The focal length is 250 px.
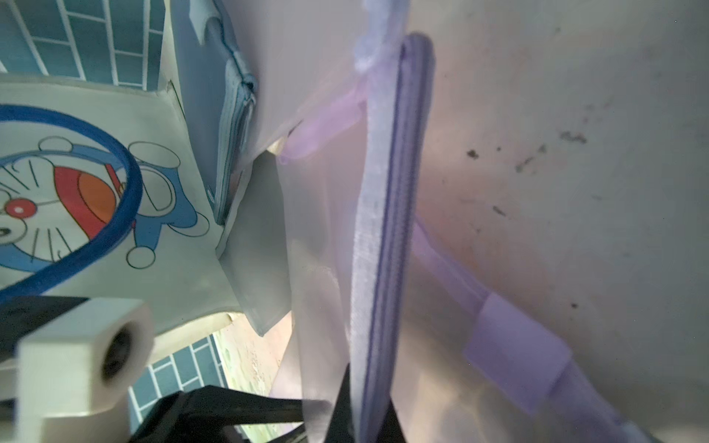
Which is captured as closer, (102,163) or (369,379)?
(369,379)

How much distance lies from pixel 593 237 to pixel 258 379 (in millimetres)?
423

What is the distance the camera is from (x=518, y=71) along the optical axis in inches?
2.78

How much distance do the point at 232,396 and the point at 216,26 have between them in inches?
6.31

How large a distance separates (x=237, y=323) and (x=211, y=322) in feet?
0.121

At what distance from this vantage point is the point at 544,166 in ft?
0.234

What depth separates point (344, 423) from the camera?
0.215 feet

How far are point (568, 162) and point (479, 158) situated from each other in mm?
23

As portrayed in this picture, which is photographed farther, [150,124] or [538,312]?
[150,124]

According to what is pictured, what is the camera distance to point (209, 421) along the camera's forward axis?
4.26 inches

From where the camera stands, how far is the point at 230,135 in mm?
146

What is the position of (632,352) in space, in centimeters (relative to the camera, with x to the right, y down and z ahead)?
(7.4, 3.1, 6.7)

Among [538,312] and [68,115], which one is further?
[68,115]

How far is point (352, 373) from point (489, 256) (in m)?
0.059

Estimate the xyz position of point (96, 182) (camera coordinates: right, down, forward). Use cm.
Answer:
(-26.8, -4.4, 25.6)

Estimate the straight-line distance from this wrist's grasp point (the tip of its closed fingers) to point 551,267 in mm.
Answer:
73

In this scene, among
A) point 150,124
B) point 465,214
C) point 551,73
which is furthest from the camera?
point 150,124

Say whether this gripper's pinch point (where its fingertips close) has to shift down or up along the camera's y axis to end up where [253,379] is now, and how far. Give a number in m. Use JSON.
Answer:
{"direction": "down", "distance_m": 0.174}

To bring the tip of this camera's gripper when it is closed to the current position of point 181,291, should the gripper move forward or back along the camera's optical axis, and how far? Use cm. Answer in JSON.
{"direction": "forward", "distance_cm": 17.8}

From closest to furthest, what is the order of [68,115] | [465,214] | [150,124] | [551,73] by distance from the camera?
[551,73]
[465,214]
[68,115]
[150,124]

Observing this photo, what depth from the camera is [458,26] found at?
0.078 metres

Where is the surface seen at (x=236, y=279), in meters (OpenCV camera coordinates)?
(-0.147, 0.058, 0.301)

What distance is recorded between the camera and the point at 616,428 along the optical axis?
0.228 feet

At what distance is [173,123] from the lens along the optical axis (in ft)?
1.100

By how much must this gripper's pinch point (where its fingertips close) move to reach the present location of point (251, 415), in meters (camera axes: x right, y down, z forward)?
(-0.048, 0.028, 0.016)

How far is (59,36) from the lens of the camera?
33.7 centimetres
